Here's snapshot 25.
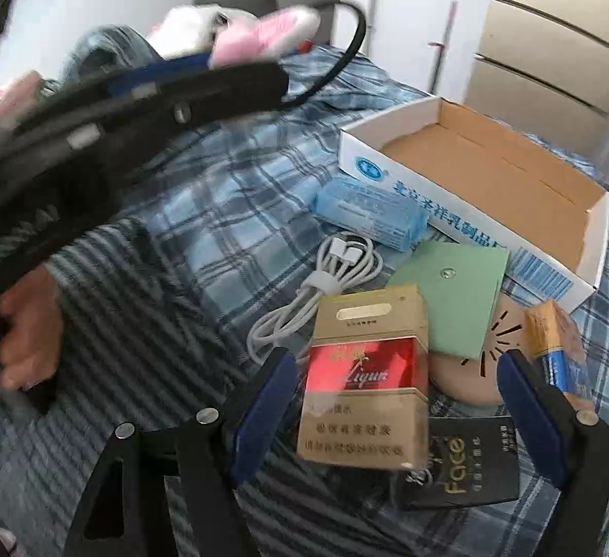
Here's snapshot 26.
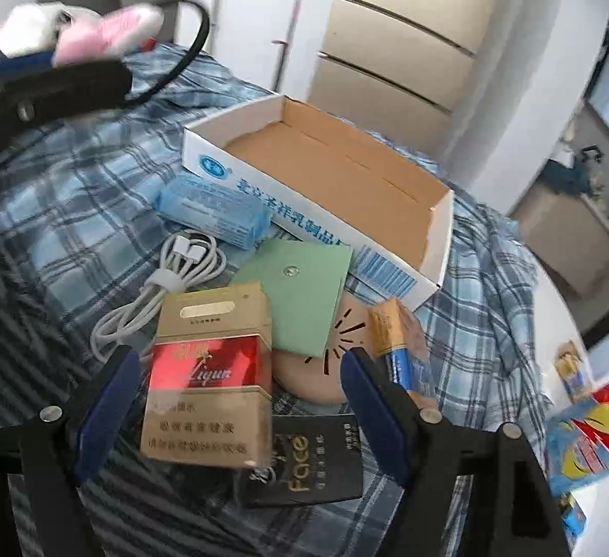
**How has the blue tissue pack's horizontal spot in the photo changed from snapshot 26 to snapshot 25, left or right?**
right

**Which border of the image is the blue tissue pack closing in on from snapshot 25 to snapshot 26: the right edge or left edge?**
left edge

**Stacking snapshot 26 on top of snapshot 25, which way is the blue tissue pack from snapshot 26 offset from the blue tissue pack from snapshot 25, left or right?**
left

